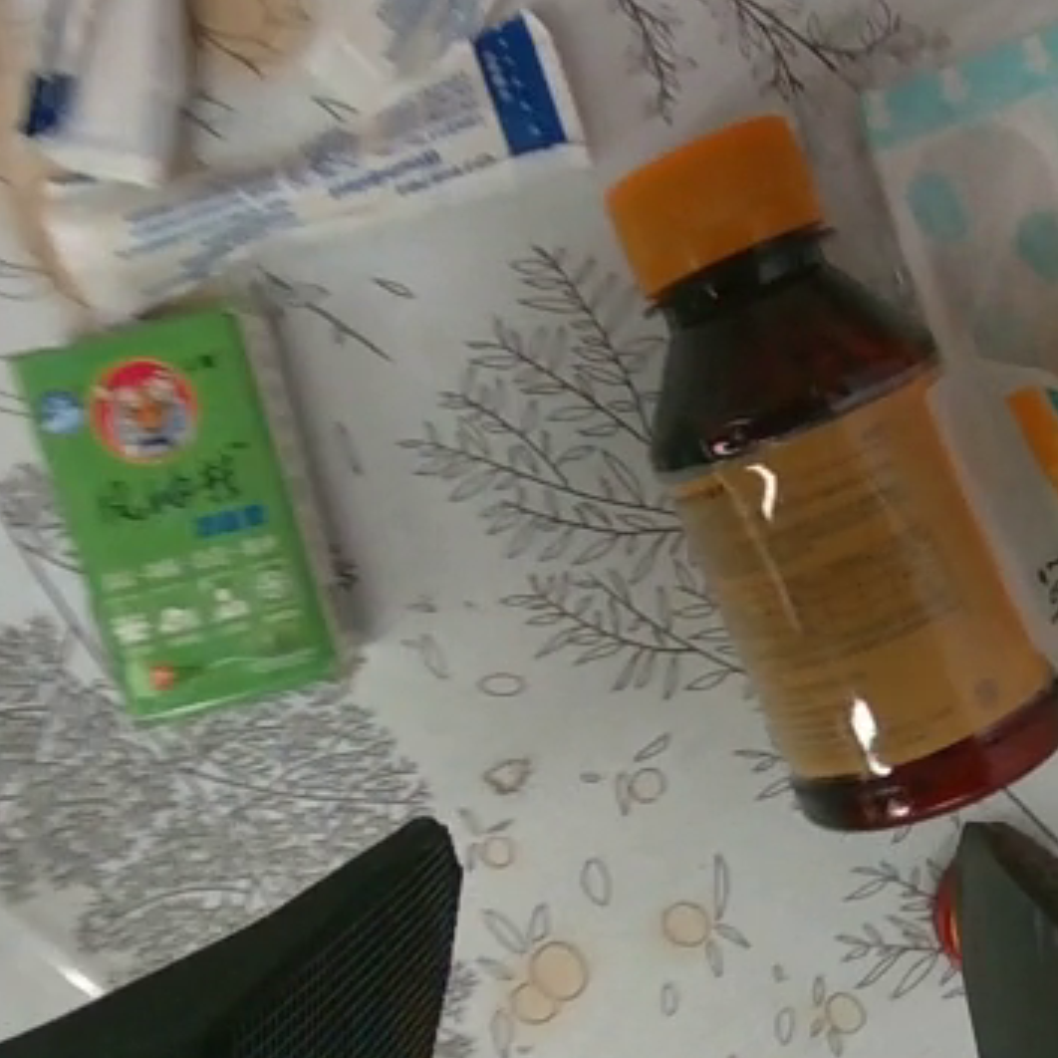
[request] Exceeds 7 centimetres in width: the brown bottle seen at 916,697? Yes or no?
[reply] no
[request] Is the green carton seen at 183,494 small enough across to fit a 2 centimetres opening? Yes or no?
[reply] no
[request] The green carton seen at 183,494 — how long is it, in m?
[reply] 0.056 metres
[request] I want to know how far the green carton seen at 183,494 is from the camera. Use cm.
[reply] 19.1 centimetres
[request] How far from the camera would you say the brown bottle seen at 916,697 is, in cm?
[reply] 17.9 centimetres
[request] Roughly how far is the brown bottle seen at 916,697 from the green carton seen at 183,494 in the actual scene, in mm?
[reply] 111 millimetres
